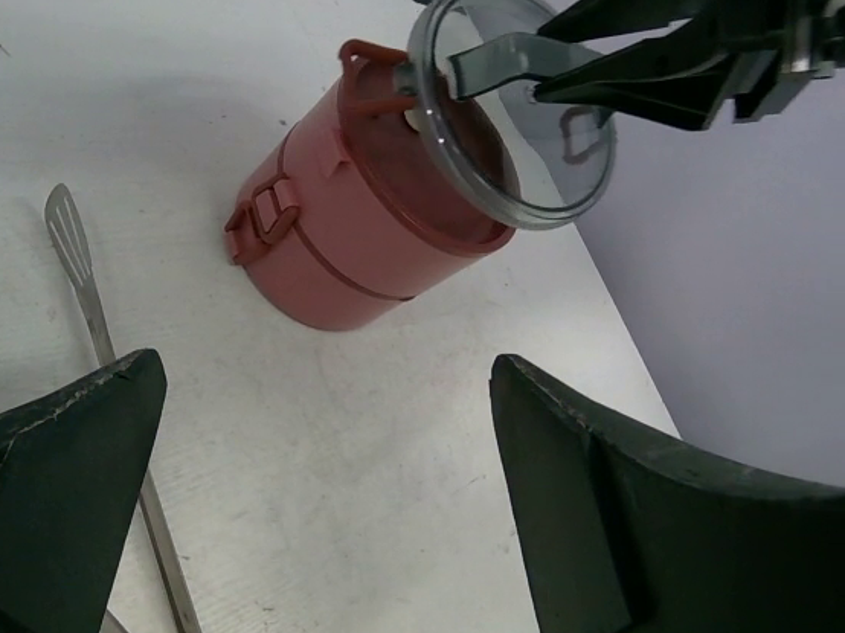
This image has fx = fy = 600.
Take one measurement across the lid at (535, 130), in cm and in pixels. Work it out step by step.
Physical size: about 13.7 cm
Edges: (420, 18), (602, 195)
Apparent size = sqrt((602 - 420)^2 + (195 - 18)^2) = 254 px
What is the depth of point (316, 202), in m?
0.349
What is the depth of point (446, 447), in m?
0.463
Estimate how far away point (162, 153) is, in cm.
41.4
